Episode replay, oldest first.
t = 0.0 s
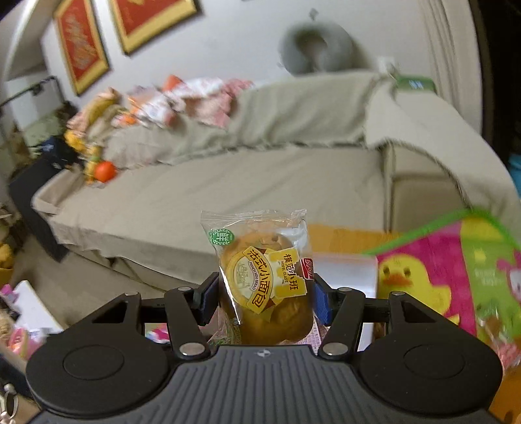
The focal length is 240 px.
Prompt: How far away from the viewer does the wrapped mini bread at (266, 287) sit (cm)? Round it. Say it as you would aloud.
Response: eleven centimetres

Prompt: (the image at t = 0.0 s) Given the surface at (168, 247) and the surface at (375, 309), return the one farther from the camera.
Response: the surface at (168, 247)

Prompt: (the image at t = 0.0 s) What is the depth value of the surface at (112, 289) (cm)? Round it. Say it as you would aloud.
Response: one hundred nineteen centimetres

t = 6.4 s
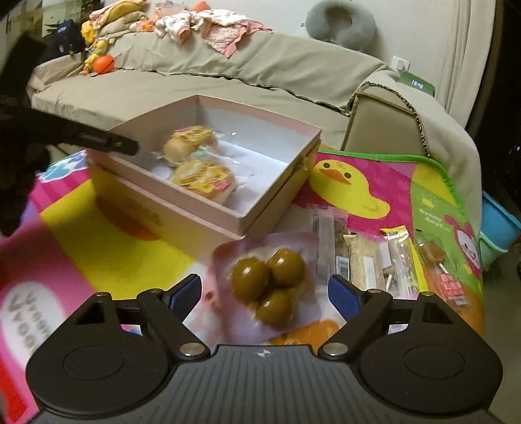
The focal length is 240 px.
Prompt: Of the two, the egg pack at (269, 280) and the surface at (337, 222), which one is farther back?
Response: the surface at (337, 222)

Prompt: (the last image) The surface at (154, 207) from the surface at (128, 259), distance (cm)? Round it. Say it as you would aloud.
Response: five centimetres

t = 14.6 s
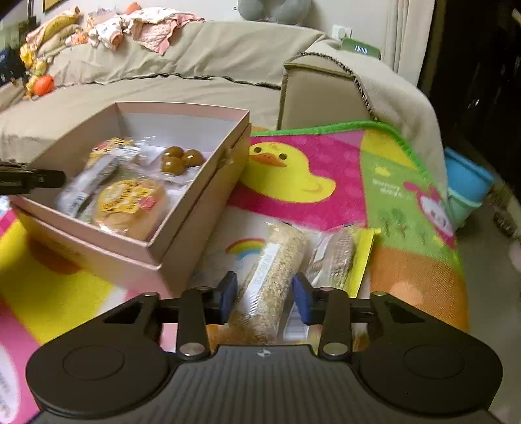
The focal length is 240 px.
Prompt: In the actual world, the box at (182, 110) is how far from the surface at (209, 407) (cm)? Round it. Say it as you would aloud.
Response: twenty-nine centimetres

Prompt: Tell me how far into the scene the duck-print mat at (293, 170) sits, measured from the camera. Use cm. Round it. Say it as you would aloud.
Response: thirty centimetres

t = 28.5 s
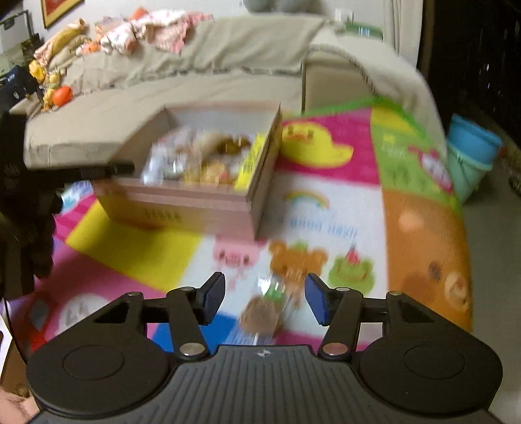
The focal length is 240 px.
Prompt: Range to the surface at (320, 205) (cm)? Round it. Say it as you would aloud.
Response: twenty-eight centimetres

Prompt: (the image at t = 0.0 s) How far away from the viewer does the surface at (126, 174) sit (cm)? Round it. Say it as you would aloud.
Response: one hundred thirty-six centimetres

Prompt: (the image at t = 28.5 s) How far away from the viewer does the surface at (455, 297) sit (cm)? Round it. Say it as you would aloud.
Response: nineteen centimetres

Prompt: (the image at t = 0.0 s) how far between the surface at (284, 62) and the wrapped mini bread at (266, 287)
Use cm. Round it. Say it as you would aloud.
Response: one hundred twelve centimetres

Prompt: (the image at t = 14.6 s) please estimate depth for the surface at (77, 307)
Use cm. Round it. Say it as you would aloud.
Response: fourteen centimetres

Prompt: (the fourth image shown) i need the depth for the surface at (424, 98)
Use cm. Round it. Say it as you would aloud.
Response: thirty-four centimetres

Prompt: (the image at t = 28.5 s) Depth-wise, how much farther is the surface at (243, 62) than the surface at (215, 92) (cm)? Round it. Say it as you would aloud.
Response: eighteen centimetres

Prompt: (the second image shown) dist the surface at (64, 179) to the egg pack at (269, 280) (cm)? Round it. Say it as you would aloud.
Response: thirty centimetres

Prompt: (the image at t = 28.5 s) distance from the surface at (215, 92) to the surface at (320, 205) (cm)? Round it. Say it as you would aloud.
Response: sixty-seven centimetres

